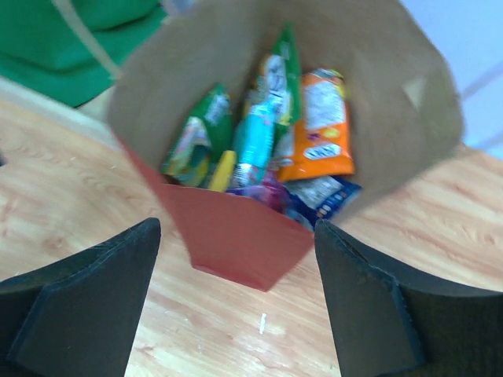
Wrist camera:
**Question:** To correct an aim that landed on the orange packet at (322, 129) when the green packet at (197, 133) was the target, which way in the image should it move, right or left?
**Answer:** left

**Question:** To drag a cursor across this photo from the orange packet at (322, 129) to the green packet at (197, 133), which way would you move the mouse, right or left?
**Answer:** left

